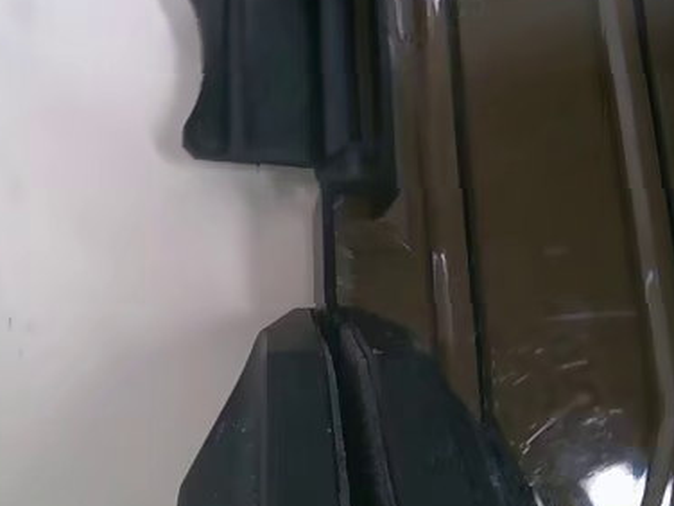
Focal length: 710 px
depth of the latch

About 0.108 m

What distance is the surface at (665,151) from the camera at?

About 0.121 m

How far away does the surface at (542,241) sit from the point where this was shot?

About 0.109 m

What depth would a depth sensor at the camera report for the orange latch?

Orange latch not visible

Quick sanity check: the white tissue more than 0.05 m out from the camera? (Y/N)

Not in this picture

